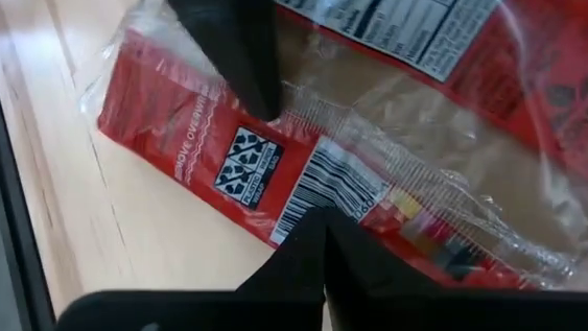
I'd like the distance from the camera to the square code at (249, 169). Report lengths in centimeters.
13 centimeters
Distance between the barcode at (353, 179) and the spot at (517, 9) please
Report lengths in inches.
3 inches
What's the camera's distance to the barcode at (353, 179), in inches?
5 inches
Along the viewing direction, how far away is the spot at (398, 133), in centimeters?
12 centimeters
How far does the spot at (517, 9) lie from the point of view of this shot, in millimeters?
110 millimeters
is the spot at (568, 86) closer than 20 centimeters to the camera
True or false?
True
